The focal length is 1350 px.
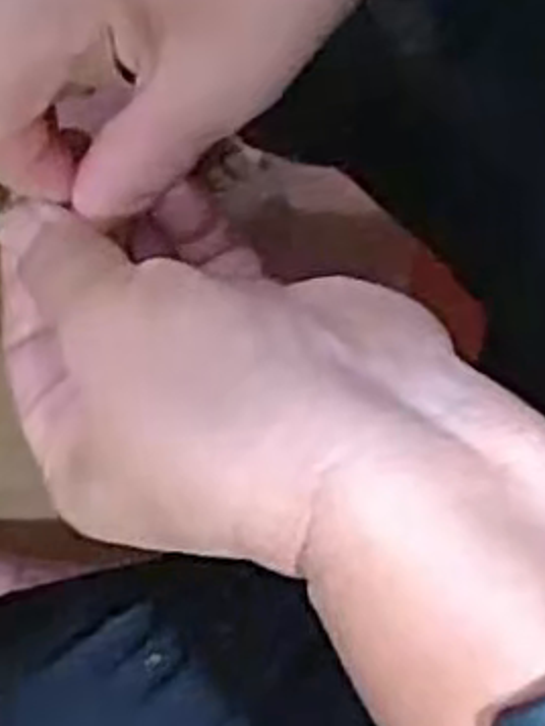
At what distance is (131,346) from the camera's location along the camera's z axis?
0.267 m

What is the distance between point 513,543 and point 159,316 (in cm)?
7.9

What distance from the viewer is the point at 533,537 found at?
0.835 ft

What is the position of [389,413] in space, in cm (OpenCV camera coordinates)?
(2.2, 0.9, 25.8)

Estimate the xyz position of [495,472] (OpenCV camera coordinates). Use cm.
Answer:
(4.1, 2.0, 26.0)

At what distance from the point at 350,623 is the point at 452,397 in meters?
0.047

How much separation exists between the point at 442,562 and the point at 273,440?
0.121 feet

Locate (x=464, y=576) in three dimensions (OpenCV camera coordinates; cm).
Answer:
(3.3, 3.7, 24.5)

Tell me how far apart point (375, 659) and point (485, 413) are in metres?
0.051

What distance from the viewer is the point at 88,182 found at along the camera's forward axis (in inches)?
11.93

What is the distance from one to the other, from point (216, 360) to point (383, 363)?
0.107ft

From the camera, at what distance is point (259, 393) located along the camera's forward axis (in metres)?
0.257

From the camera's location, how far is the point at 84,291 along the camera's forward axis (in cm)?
27.4

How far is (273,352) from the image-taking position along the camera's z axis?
0.260m

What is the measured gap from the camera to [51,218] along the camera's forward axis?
0.303 meters

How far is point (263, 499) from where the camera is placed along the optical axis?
0.844ft

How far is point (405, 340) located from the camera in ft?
0.897

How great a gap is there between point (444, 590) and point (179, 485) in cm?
5.5
